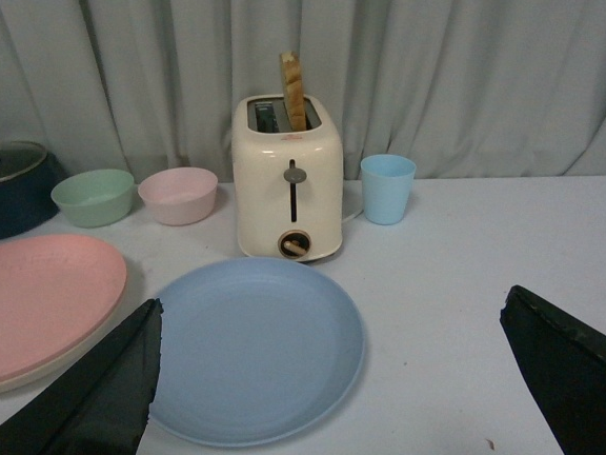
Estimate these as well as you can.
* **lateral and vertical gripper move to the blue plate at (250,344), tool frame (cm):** 3.9 left and 25.5 down
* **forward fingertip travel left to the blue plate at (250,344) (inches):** 8.4
